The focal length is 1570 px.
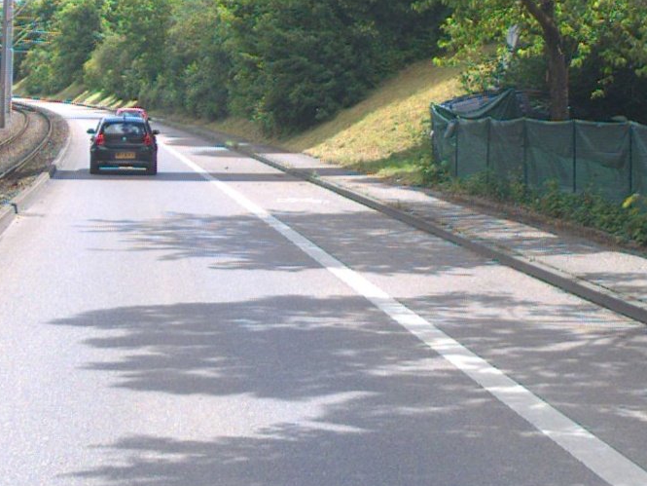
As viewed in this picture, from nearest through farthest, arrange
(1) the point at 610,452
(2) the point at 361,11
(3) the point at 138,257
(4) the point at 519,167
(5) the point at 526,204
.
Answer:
(1) the point at 610,452 → (3) the point at 138,257 → (5) the point at 526,204 → (4) the point at 519,167 → (2) the point at 361,11

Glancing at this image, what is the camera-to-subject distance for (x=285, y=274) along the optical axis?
53.8 ft

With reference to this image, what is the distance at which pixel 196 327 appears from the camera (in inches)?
476

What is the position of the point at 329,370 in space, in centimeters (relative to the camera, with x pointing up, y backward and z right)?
(-77, -1014, 3)

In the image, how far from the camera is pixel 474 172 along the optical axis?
1141 inches

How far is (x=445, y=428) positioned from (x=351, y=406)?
2.51ft

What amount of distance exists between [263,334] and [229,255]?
259 inches

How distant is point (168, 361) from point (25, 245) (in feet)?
31.4

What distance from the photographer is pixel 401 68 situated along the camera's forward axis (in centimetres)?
5880

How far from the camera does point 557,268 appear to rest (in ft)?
54.0

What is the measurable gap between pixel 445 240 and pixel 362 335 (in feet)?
32.2

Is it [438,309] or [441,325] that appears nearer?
[441,325]

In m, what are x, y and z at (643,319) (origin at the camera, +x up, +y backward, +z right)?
(-0.59, -13.05, 2.59)

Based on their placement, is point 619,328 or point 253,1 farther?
point 253,1

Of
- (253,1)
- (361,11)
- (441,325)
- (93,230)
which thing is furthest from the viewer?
(253,1)

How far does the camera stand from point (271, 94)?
5990cm

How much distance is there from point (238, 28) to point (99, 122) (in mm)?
30548

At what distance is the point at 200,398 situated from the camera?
9.09 m

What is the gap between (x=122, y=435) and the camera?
785cm

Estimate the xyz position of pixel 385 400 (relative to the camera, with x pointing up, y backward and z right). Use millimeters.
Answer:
(-849, -9090, 352)

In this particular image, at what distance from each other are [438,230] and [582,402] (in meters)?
13.1

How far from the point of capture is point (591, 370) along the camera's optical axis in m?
10.4

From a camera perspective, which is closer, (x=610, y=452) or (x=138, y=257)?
(x=610, y=452)
